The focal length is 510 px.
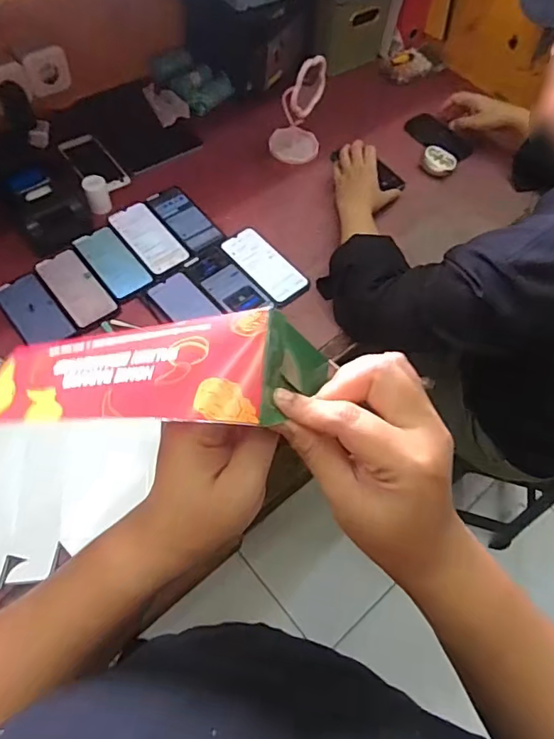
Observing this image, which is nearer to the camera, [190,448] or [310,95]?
[190,448]

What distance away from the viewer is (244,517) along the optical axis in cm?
27.8

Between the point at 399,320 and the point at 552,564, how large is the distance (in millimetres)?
1103

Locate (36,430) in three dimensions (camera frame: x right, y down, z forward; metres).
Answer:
(-0.327, 0.083, 0.696)

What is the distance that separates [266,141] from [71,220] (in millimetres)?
446

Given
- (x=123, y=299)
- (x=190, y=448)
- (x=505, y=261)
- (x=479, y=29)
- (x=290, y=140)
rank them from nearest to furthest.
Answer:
(x=190, y=448)
(x=505, y=261)
(x=123, y=299)
(x=290, y=140)
(x=479, y=29)

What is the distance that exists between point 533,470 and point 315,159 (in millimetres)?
751

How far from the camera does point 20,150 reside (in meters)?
0.968

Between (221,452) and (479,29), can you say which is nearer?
(221,452)

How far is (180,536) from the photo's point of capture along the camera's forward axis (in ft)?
0.903

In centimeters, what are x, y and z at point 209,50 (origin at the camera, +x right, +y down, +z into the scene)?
(-14.3, -67.7, 108.8)

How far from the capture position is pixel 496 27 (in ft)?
3.812

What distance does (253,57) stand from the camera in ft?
3.662

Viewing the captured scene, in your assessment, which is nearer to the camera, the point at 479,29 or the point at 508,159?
the point at 508,159

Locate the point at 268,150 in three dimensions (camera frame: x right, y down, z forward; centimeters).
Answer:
(-1.7, -44.9, 105.2)

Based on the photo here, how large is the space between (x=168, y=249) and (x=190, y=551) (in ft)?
2.321

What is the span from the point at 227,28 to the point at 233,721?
120.7cm

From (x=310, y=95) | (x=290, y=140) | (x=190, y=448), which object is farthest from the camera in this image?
(x=290, y=140)

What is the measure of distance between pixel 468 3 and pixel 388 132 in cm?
41.0

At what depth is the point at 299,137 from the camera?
3.509 ft

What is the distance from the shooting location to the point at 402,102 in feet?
3.734

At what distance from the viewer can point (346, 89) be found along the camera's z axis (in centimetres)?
116.3

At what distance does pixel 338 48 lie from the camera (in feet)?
3.789
